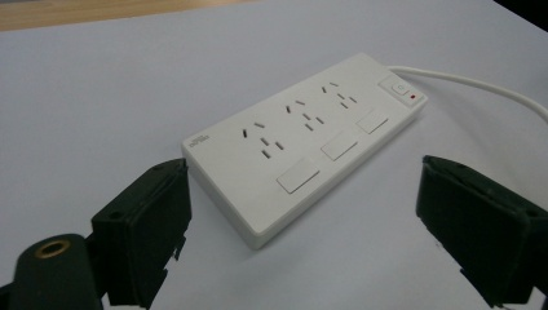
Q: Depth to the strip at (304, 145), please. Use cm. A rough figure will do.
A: ~21 centimeters
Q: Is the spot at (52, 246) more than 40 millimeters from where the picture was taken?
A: Yes
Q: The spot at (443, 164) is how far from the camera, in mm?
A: ~87 millimeters
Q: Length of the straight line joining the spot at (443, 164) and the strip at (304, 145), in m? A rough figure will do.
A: ~0.12 meters
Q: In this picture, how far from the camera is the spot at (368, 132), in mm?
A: ~224 millimeters
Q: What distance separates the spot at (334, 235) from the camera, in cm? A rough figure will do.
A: ~19 centimeters
